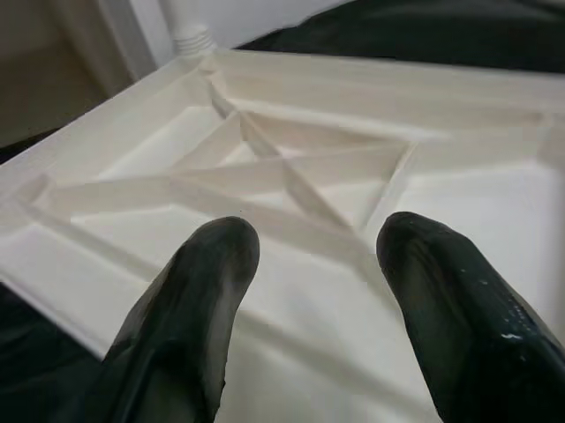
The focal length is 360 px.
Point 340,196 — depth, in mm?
232 mm.
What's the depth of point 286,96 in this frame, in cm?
32.2 cm.
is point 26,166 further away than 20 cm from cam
Yes.
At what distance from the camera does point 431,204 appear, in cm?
20.8 cm.
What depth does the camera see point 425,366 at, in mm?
75 mm.
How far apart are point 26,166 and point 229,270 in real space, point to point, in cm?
26.3 cm.
